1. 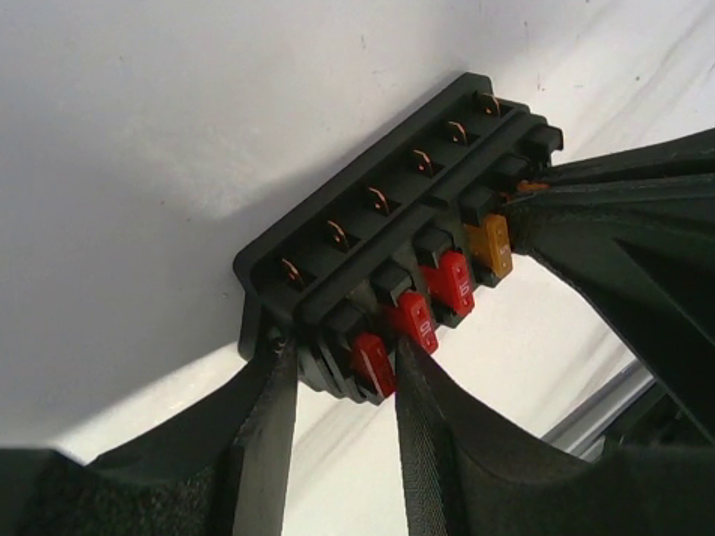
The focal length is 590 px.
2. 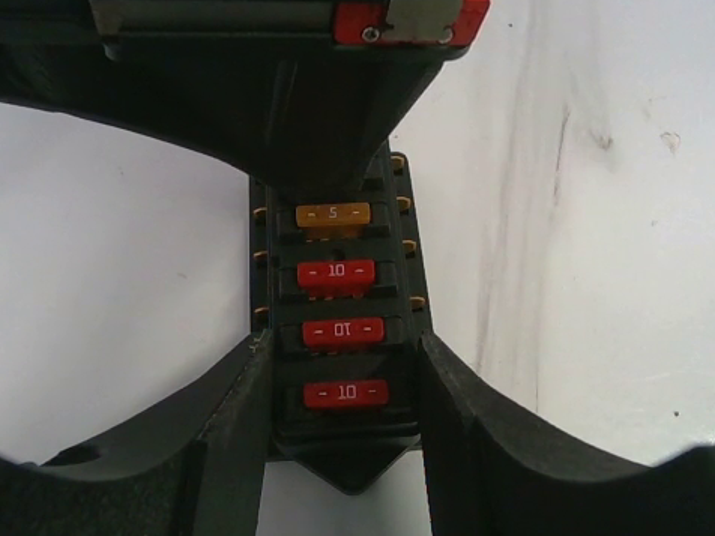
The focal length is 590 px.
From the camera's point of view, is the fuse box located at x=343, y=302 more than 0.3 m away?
nope
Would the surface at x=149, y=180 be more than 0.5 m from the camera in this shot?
nope
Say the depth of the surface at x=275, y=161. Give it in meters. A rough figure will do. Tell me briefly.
0.13 m from the camera.
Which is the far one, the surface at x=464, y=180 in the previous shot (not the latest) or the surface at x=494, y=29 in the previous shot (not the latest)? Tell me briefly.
My answer is the surface at x=494, y=29 in the previous shot (not the latest).
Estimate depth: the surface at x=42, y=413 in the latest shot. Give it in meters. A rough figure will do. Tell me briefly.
Close to 0.17 m.
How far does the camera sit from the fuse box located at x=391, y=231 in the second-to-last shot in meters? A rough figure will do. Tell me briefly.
About 0.14 m from the camera.
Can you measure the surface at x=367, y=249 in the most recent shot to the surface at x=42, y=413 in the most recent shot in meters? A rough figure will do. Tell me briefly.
Somewhere around 0.10 m.
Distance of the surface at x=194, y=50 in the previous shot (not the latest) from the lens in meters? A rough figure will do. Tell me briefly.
The surface at x=194, y=50 in the previous shot (not the latest) sits about 0.12 m away.
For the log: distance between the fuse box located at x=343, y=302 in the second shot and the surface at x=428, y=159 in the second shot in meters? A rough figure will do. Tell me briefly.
roughly 0.07 m
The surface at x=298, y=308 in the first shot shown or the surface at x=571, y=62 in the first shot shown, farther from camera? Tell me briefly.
The surface at x=571, y=62 in the first shot shown is further away.
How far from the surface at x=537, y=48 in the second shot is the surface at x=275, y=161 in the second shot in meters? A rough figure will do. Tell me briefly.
Roughly 0.14 m in a straight line.
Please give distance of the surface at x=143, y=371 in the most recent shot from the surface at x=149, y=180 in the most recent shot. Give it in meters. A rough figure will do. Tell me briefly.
roughly 0.07 m
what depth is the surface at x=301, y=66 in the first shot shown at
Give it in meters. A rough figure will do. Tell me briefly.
Close to 0.14 m.
